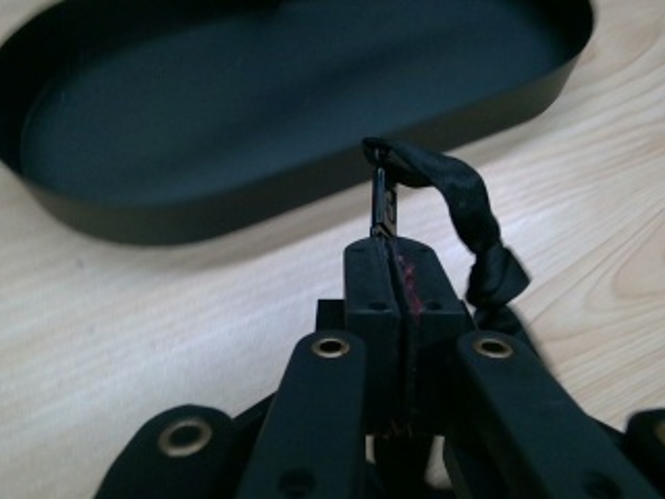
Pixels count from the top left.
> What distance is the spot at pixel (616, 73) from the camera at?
Looks like 9.6 inches.
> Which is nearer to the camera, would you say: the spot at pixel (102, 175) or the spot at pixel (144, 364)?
The spot at pixel (144, 364) is nearer the lens.
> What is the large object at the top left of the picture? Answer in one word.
Tray
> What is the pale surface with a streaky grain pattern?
A wooden tabletop
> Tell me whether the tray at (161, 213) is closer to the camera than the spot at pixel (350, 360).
No
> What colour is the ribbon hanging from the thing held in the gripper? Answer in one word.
Black
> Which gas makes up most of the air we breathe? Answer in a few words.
Nitrogen gas
